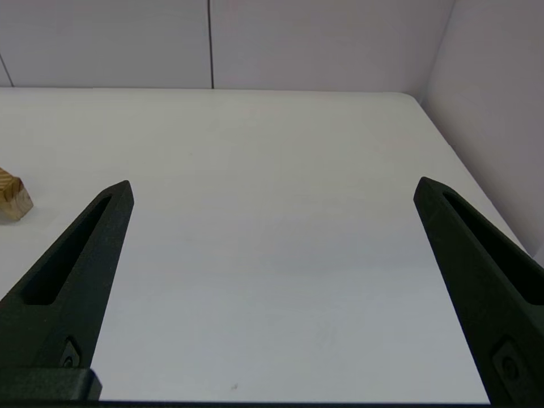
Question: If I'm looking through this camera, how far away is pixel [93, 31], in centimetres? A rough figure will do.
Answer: 60

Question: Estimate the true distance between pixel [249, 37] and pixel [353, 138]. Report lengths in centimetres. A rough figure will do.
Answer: 25

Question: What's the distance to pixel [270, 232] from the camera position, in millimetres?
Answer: 394

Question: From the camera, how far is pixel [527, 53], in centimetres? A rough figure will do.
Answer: 45

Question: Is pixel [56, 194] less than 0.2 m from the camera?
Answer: no

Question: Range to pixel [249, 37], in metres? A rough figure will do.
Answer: 0.62

